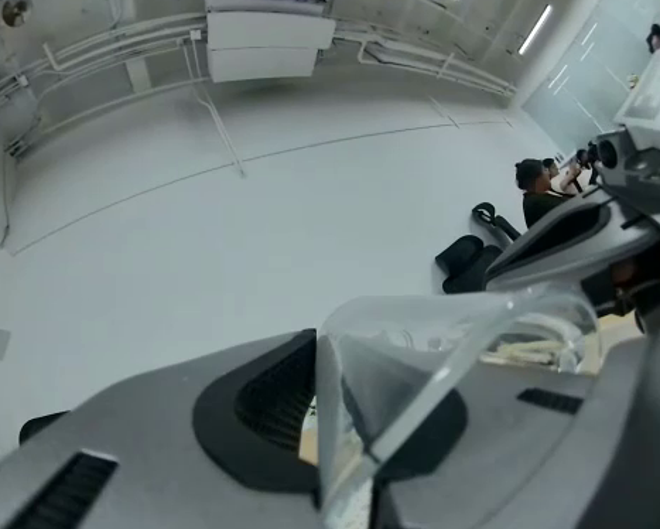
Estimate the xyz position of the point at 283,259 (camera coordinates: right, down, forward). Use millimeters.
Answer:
(-220, -21, 1000)

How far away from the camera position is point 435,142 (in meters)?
1.734

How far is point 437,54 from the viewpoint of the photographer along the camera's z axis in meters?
1.560

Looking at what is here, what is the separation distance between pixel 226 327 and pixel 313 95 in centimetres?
188.8

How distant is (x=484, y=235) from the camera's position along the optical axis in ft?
4.797

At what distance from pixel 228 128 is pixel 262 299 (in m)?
1.162

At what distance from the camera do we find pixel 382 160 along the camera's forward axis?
1421mm

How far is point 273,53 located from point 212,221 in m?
1.321

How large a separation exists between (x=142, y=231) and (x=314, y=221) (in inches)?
35.31

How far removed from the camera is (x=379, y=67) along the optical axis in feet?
7.010

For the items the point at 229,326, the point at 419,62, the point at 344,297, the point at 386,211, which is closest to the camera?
the point at 229,326

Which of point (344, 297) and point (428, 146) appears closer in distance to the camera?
point (344, 297)

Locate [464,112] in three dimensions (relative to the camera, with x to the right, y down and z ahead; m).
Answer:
(1.961, -2.064, 2.302)

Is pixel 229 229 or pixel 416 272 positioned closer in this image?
pixel 229 229

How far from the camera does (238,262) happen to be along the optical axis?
0.936 meters

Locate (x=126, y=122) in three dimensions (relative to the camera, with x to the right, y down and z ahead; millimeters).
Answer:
(-1486, -975, 949)

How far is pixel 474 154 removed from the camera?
1.881 metres

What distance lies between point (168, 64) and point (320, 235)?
1981mm

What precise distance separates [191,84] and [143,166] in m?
0.834

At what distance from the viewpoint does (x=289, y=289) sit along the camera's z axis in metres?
0.966

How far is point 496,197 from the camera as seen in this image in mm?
1719

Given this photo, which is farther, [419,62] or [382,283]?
[419,62]

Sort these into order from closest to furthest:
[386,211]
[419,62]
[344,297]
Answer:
[344,297] < [386,211] < [419,62]
